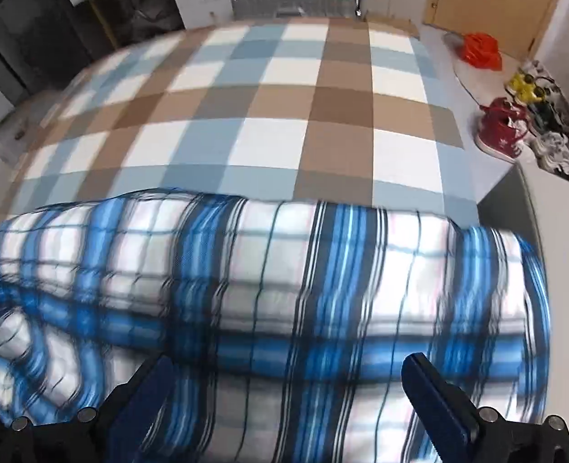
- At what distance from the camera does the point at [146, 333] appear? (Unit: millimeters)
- ~165 millimeters
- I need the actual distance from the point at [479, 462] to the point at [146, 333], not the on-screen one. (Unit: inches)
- ~7.5 inches
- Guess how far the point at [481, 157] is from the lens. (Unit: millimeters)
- ~725 millimeters
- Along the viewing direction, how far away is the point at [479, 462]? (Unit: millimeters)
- ~36 millimeters
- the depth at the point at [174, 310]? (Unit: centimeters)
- ~16.6 centimeters
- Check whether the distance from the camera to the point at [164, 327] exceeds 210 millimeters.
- nope
